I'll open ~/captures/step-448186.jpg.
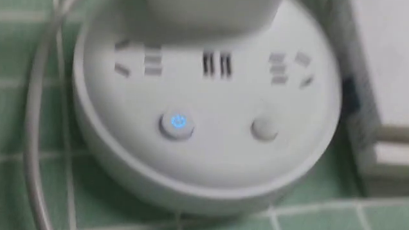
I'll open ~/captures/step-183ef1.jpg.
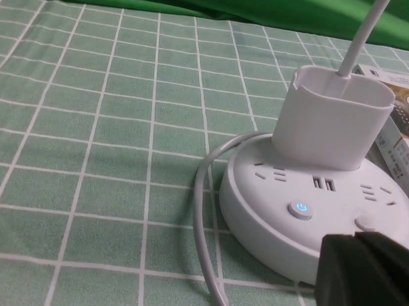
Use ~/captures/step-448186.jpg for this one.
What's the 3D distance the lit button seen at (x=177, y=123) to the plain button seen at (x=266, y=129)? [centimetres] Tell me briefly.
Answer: roughly 4.2 cm
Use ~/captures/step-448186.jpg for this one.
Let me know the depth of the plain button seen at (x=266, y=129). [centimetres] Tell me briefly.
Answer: I'd estimate 27.2 cm.
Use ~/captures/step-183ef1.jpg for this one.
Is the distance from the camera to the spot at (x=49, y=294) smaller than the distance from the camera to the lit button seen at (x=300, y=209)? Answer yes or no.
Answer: Yes.
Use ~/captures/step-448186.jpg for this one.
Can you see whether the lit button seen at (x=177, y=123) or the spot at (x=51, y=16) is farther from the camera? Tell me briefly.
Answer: The spot at (x=51, y=16) is deeper.
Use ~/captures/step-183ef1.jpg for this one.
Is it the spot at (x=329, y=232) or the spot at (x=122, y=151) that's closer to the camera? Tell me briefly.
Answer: The spot at (x=329, y=232) is in front.
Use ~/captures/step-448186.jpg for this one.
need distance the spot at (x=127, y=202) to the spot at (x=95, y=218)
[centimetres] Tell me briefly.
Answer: ~1.6 cm
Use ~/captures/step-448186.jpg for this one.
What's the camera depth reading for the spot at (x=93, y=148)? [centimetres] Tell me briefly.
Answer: The spot at (x=93, y=148) sits about 27.4 cm away.
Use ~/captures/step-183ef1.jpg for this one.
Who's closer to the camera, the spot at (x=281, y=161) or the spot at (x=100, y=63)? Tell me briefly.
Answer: The closer one is the spot at (x=281, y=161).
